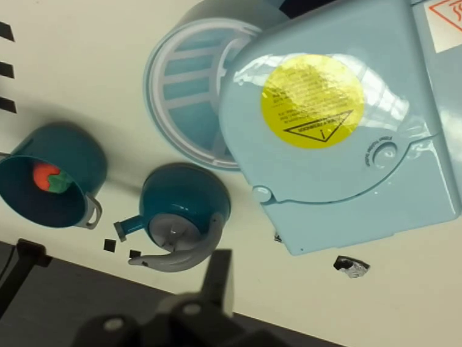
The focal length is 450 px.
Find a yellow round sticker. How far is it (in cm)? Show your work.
Pixel: (313, 102)
Endpoints: (261, 101), (364, 101)
Size in the image = 364 − 261 = 103 px
True size ≈ 6.5 cm
Depth = focal length × true size / size in the image = 450 × 6.5 / 103 = 28.4 cm
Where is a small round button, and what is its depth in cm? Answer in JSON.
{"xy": [383, 158], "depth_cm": 30.0}
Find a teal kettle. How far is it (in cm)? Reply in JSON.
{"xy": [182, 216], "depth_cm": 55.9}
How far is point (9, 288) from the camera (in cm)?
69.5
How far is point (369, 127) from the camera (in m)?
0.287
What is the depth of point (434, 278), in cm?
65.1
